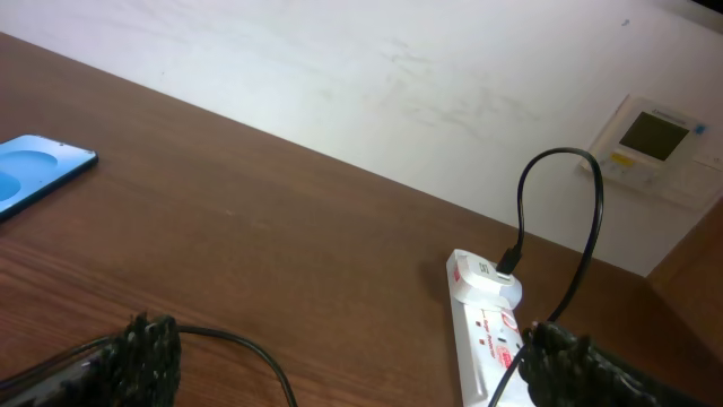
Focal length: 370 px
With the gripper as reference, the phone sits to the left.
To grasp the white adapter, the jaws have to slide right.
